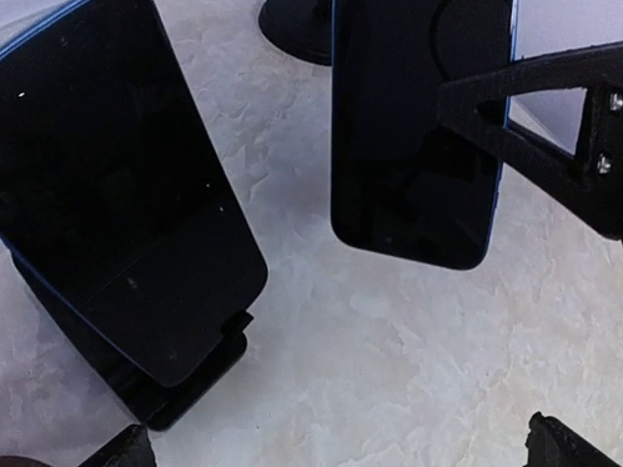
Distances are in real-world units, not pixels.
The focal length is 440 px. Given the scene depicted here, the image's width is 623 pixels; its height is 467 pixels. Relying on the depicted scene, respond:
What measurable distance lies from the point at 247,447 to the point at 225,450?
11mm

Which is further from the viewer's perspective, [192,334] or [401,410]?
[401,410]

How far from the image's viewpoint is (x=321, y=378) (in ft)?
0.754

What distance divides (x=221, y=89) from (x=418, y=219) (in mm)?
208

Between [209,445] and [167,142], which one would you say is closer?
[167,142]

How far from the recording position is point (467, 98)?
5.51 inches

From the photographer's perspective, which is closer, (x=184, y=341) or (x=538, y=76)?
(x=538, y=76)

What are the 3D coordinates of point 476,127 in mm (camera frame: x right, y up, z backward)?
(57, 37, -143)

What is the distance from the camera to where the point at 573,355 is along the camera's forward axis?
283 millimetres

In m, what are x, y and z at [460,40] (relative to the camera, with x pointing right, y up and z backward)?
(0.052, 0.069, -0.140)

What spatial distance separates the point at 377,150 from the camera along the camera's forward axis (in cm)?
17.2

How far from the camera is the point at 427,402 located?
23.8cm

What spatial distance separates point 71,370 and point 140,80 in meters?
0.157

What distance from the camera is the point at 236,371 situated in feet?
0.722

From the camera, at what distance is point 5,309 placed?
0.198 metres

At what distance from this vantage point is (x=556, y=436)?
0.253ft

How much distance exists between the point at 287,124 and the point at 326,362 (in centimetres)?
17.3
